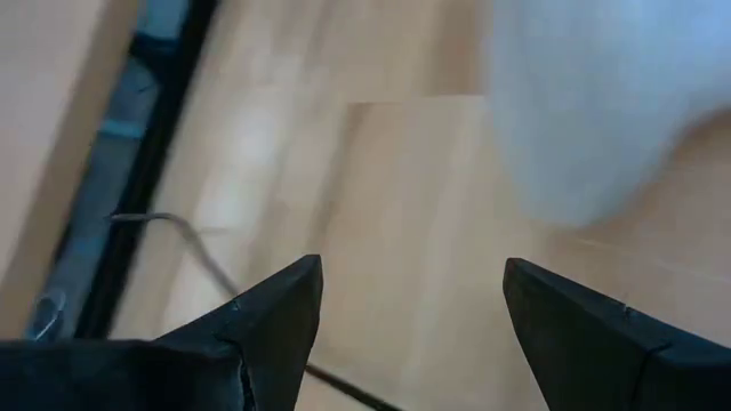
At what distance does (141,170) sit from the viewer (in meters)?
0.327

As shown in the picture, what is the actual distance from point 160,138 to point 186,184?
0.063 meters

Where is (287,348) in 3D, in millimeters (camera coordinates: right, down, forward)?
(-18, 31, 82)

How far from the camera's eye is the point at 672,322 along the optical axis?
0.414 ft

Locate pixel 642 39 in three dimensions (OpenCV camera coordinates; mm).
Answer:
(108, -67, 144)

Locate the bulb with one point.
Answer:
[584,103]

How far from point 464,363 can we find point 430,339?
0.059ft

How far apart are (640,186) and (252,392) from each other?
0.496 feet

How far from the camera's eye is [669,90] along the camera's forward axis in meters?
0.139

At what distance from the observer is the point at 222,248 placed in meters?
0.259

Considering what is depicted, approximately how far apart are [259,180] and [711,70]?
9.31 inches

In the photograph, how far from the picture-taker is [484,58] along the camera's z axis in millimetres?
189

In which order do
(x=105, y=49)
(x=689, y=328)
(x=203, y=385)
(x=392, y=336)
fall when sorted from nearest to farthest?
(x=203, y=385) < (x=689, y=328) < (x=392, y=336) < (x=105, y=49)

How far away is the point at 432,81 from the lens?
0.202 metres

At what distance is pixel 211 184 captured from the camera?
11.15 inches

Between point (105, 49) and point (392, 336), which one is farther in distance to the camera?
point (105, 49)

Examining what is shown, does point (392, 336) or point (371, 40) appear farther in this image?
point (371, 40)

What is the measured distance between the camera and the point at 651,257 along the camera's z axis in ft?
0.438
